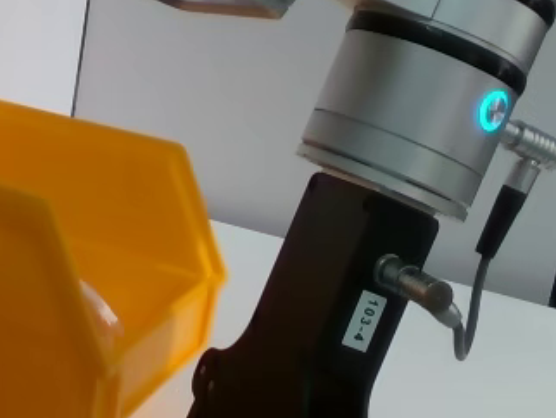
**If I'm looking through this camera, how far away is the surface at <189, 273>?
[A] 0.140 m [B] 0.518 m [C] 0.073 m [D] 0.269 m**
[B]

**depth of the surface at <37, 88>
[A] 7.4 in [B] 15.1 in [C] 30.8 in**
[C]

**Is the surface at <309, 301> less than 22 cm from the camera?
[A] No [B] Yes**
[A]

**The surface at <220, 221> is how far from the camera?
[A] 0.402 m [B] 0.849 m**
[B]

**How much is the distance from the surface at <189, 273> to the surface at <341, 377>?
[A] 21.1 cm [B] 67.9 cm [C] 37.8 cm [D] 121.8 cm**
[A]

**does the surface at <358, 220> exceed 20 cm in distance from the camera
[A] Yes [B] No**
[A]

